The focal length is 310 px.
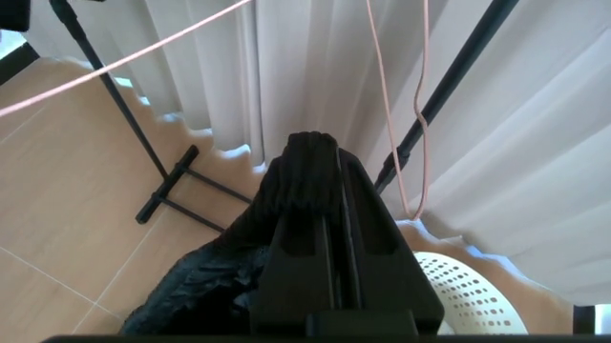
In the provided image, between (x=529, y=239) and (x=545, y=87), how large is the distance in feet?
2.09

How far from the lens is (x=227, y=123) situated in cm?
122.1

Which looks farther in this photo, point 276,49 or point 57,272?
point 57,272

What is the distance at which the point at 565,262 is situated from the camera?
1023mm

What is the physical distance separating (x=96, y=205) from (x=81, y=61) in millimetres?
739

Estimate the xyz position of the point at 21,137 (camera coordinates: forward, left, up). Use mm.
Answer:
(1307, 1207, 141)

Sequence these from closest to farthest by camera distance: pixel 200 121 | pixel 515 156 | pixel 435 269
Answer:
pixel 515 156, pixel 435 269, pixel 200 121

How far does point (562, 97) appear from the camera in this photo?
609 mm

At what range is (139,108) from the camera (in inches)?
56.97

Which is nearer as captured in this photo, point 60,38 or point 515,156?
point 515,156

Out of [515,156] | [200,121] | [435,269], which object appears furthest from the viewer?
[200,121]

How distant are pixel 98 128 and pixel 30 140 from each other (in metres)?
0.27

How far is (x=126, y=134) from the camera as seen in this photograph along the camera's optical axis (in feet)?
4.51

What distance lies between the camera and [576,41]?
523 mm

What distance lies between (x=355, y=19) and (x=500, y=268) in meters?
1.21

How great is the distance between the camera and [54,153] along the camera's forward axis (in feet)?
4.23

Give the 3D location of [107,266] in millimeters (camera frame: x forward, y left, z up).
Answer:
(1110, 711, -350)

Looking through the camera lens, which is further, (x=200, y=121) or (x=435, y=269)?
(x=200, y=121)

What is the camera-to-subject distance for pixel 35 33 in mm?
1378

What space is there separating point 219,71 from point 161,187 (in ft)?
1.84

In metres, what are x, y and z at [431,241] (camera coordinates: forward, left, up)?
(1.308, -0.552, -0.303)

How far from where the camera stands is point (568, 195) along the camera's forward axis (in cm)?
79.6

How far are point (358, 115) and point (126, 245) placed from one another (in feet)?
3.18
